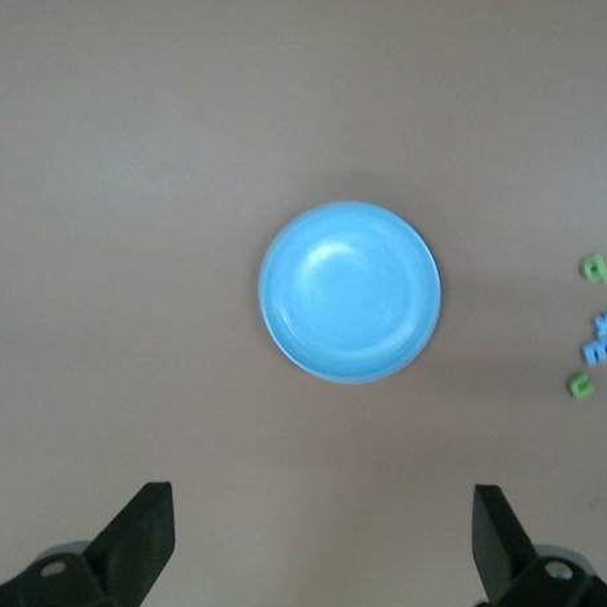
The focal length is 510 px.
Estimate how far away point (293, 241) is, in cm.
56.9
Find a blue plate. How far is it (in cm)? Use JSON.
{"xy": [348, 275], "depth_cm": 58.5}
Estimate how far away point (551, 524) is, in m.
0.65
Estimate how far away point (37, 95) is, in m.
0.55
